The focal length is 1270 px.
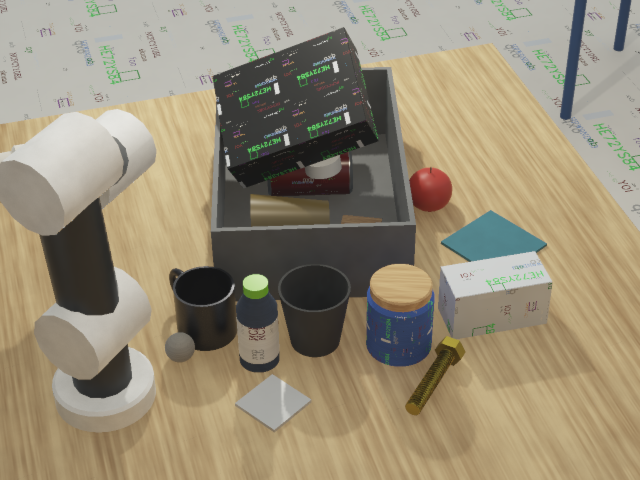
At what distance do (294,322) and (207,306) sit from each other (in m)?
0.109

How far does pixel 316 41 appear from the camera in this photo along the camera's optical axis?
1.783 metres

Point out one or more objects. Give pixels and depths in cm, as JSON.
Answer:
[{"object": "box", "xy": [293, 108], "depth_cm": 174.5}, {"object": "tile", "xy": [491, 239], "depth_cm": 177.2}]

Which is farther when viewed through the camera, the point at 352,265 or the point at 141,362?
the point at 352,265

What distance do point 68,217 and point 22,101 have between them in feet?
6.791

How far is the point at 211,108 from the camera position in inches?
80.44

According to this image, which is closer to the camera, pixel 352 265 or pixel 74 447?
pixel 74 447

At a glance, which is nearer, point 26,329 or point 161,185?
point 26,329

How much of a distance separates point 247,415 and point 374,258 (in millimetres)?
272

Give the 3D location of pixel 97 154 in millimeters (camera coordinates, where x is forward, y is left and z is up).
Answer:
(1330, 232, 89)

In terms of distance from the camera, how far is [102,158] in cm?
133.3

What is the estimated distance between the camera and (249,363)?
1576mm

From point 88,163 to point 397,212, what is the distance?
1.962 ft

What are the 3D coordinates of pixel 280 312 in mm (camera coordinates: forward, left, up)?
(1667, 52, -95)

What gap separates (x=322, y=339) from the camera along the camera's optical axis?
5.174 feet

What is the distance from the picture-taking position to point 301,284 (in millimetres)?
1612

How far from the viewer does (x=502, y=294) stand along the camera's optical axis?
5.225ft

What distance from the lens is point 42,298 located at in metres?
1.693
